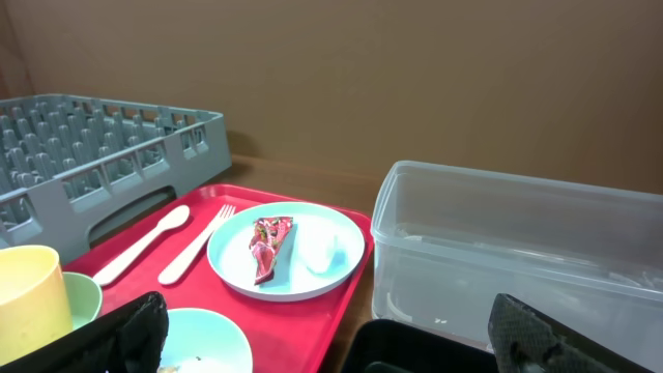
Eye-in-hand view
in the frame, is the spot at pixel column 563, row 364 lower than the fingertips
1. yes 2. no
1
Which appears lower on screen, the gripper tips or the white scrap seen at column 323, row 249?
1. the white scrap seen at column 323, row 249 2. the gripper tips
2
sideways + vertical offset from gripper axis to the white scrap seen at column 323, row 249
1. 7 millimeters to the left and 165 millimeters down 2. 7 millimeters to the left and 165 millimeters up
1
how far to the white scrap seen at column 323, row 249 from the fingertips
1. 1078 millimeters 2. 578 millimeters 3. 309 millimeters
3
